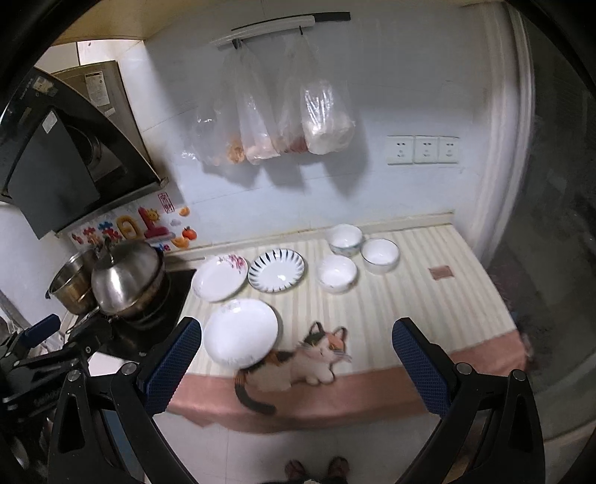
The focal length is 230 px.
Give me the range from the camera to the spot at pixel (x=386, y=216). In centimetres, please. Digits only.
73.4
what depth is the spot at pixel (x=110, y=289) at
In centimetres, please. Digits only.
50.1
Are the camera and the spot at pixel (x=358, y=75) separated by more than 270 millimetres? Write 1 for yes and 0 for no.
1
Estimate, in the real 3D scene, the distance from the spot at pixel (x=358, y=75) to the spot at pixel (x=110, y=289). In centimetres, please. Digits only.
88.9
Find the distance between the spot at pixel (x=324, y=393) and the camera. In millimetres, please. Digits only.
419
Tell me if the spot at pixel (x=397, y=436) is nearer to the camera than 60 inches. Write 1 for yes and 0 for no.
1
